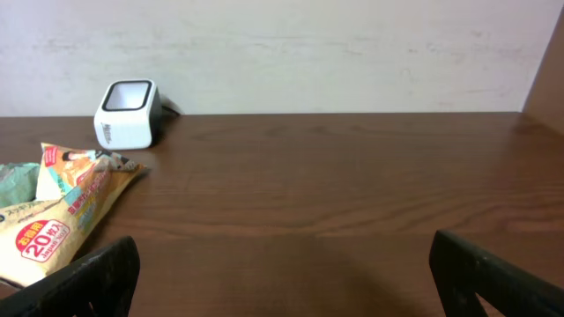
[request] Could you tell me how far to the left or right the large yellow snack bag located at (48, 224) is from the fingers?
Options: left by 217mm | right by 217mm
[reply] left by 217mm
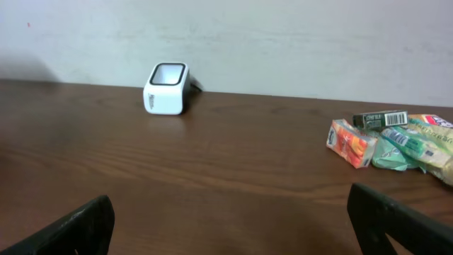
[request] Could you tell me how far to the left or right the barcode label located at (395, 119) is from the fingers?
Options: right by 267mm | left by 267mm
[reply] right by 267mm
